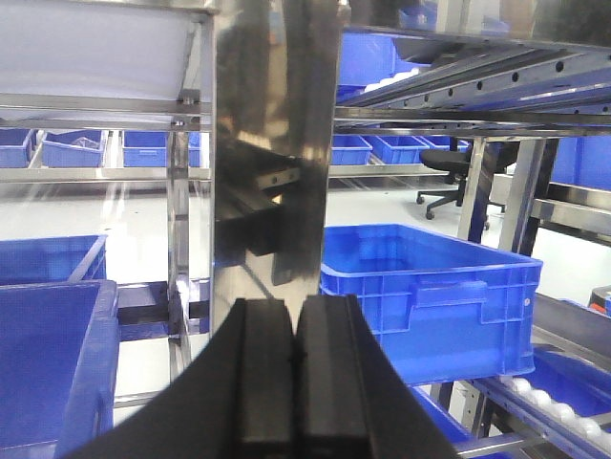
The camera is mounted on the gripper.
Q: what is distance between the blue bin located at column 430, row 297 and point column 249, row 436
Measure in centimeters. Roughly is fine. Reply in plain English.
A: The blue bin located at column 430, row 297 and point column 249, row 436 are 58 centimeters apart.
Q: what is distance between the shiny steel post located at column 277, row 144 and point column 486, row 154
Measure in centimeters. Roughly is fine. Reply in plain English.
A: The shiny steel post located at column 277, row 144 and point column 486, row 154 are 98 centimeters apart.
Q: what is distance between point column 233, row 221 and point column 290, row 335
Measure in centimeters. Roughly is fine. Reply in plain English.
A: Point column 233, row 221 and point column 290, row 335 are 6 centimeters apart.
